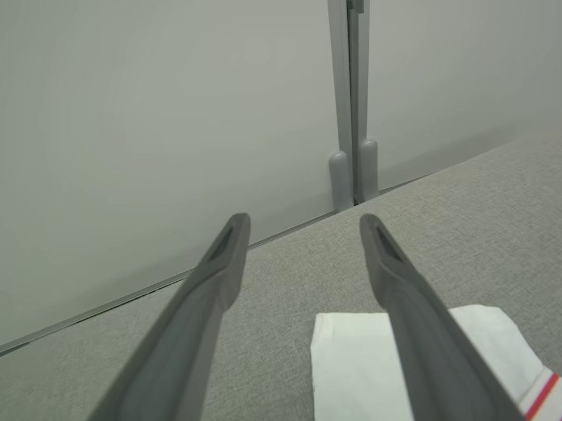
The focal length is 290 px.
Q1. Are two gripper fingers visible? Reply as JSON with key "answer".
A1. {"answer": "yes"}

Q2. does the grey upright post at column 342, row 100 exceed 70 centimetres in distance from the camera
A2. Nope

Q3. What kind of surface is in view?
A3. A grey, fabric-like surface

Q4. Ranking pixel column 208, row 150 and pixel column 209, row 72 by distance from the camera, which comes out farther?
A4. Pixel column 208, row 150

Q5. In the actual world, pixel column 327, row 338 is how far from the grey upright post at column 342, row 100? No need to be exact.
A5. Around 38 centimetres

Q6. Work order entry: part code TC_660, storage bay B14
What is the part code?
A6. TC_660

Q7. depth of pixel column 327, row 338
No need to be exact.
A7. Around 20 centimetres

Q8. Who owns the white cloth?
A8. Can't tell from the photo

